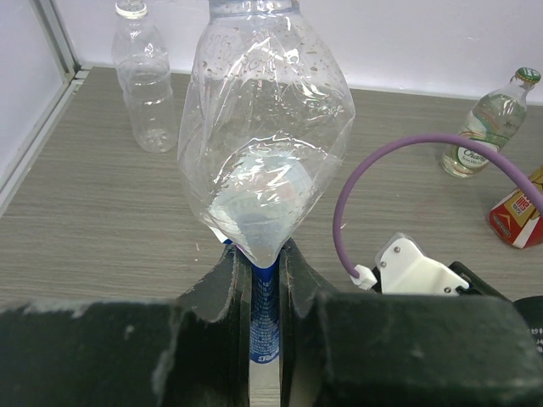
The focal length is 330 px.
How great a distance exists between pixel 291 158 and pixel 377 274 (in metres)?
0.24

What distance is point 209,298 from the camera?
8.1 cm

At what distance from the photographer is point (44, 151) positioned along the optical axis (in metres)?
0.47

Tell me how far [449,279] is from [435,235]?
18.3 cm

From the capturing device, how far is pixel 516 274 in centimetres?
42.2

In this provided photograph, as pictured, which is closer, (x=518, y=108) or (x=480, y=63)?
(x=518, y=108)

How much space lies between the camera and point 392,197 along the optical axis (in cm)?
48.1

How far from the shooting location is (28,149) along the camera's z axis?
0.48m

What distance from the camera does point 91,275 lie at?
0.37 metres

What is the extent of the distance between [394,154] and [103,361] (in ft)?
1.82

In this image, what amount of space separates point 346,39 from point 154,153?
0.40m

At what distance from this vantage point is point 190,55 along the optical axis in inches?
24.81

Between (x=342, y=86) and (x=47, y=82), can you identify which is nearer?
(x=342, y=86)

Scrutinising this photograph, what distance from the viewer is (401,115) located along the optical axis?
60.1cm

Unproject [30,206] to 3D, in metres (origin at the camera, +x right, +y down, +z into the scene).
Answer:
(-0.304, 0.001, 0.413)

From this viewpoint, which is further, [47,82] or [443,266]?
[47,82]

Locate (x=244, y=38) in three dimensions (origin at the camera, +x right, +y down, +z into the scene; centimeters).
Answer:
(-0.8, -5.0, 9.9)

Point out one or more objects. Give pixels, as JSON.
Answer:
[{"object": "clear bottle", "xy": [263, 153]}]
